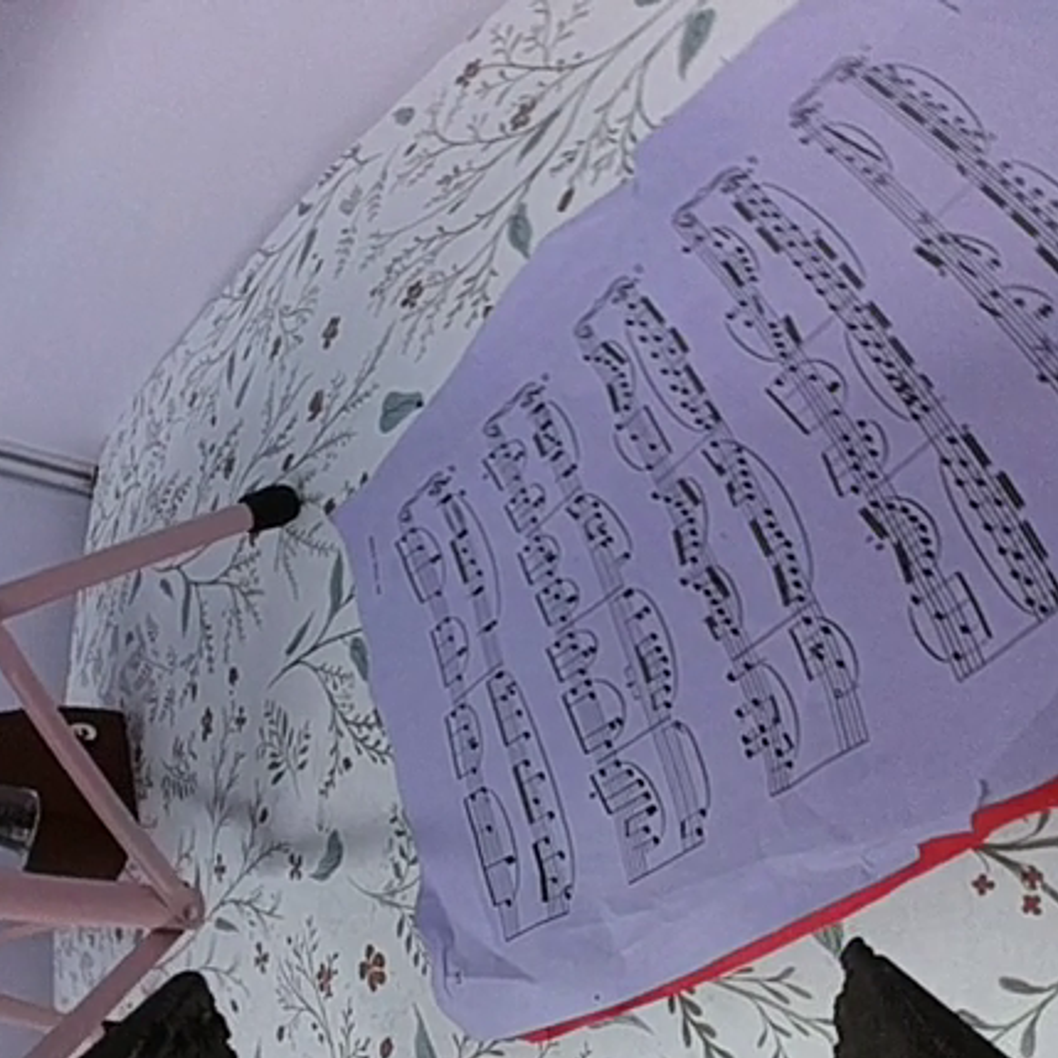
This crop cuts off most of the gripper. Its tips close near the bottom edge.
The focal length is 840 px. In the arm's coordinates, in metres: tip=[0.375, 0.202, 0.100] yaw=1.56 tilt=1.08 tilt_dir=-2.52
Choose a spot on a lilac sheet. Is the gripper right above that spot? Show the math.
Lilac sheet: at (852, 479)
Where the gripper would land: (530, 1017)
Offset right in the image ≈ 0.011 m
Offset up in the image ≈ 0.099 m
Image right, in the arm's axes = (cos(yaw), sin(yaw)) = (cos(1.56), sin(1.56)) = (0.011, 1.000)
Image up, in the arm's axes = (-sin(yaw), cos(yaw)) = (-1.000, 0.011)
Move = offset right × image right + offset up × image up = 0.011 × (0.011, 1.000) + 0.099 × (-1.000, 0.011) = (-0.099, 0.012) m
Goal = tip + move = (0.375, 0.202) + (-0.099, 0.012) = (0.276, 0.214) m
Distance to move = √((-0.099)² + 0.012²) = 0.100 m
Lined up (within 0.02 m)? 0.100 ≥ 0.02, so no
